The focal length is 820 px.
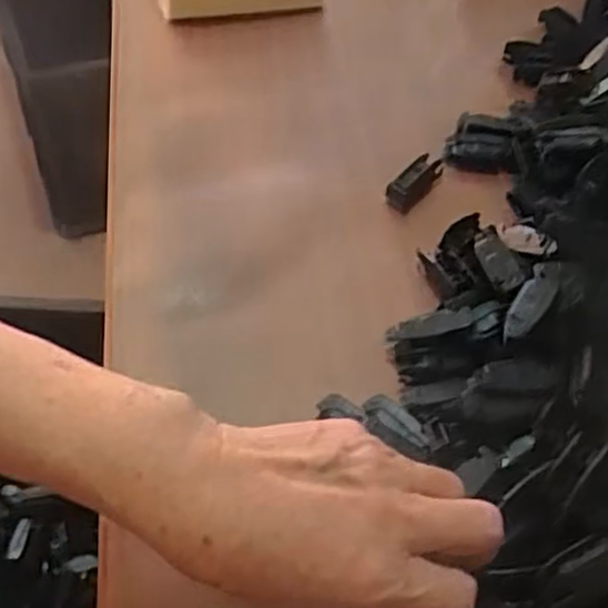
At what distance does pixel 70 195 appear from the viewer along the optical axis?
1248 millimetres

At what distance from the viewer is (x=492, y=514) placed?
318mm

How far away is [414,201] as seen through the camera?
540mm

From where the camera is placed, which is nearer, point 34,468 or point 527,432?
point 34,468

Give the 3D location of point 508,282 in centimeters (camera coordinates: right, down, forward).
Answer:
(11.4, -1.2, 45.0)

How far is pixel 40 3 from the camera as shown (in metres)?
1.438

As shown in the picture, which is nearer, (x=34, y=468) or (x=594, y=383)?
(x=34, y=468)

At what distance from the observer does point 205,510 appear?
0.298 metres

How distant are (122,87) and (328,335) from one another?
0.264 metres

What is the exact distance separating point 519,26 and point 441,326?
0.361m

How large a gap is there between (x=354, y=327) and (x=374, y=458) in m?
0.169

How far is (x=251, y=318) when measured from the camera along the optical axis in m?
0.468

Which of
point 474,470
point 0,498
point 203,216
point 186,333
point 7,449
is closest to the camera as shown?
point 7,449

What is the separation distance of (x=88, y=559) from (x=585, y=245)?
0.662 metres

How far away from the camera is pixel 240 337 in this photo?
465 mm

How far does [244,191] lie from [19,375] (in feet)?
0.839

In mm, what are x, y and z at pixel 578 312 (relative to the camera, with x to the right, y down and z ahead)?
(142, 4, 420)

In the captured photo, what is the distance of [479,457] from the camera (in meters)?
0.384

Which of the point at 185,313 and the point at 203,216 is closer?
the point at 185,313

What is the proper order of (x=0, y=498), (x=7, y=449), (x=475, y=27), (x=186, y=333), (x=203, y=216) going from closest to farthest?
(x=7, y=449)
(x=186, y=333)
(x=203, y=216)
(x=475, y=27)
(x=0, y=498)

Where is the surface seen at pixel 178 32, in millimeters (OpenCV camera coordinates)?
(-103, -223, 669)

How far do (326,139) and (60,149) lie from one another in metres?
0.717

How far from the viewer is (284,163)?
0.550 meters
